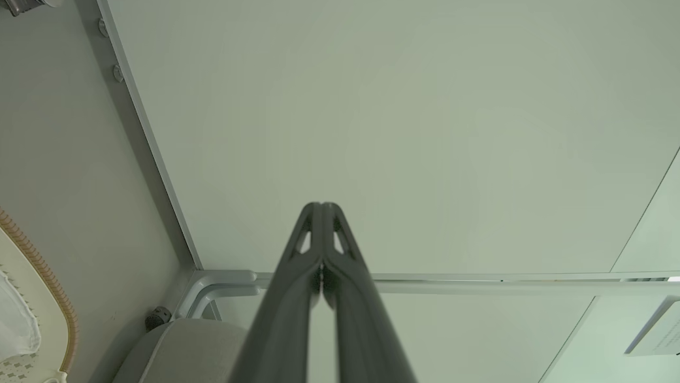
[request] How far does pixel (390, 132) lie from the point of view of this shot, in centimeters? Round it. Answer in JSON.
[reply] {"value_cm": 67}
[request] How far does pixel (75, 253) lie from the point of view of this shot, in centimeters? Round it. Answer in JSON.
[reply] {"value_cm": 55}
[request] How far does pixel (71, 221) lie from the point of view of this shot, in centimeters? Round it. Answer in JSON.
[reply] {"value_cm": 55}
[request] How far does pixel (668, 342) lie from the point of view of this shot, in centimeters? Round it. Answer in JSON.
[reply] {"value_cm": 103}
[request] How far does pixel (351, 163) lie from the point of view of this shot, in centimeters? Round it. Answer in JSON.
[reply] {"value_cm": 71}
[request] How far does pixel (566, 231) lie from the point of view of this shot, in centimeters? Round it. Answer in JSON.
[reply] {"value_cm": 79}
